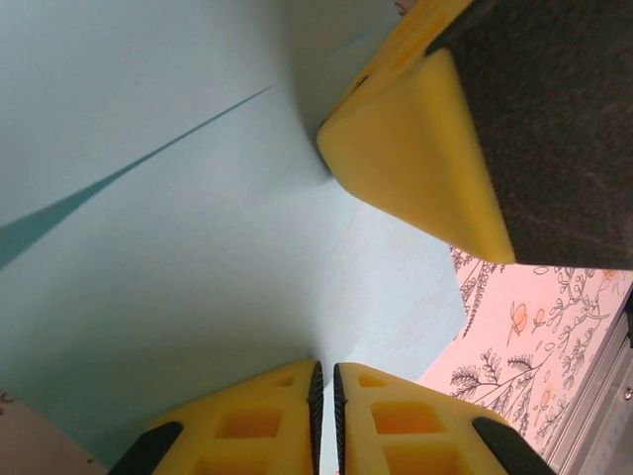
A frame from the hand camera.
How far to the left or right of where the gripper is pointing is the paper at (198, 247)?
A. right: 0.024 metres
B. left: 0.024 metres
B

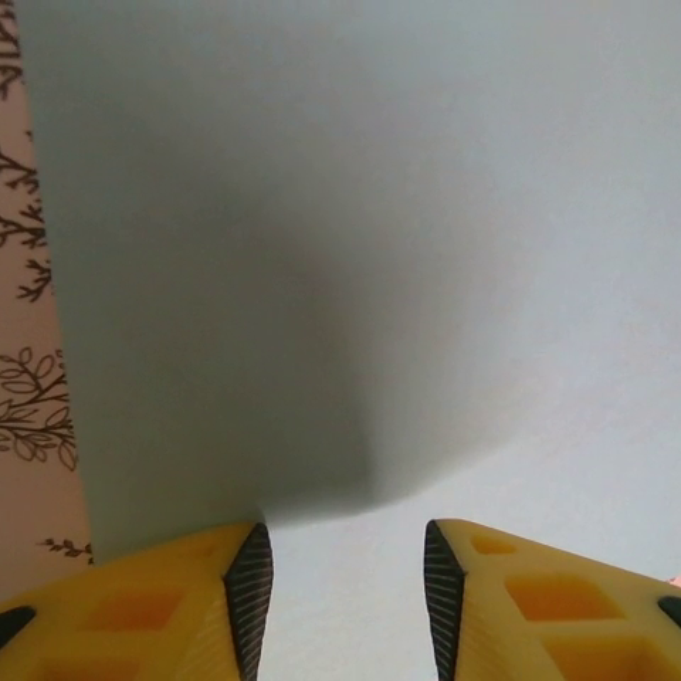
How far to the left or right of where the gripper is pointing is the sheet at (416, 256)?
Right: 0.011 metres

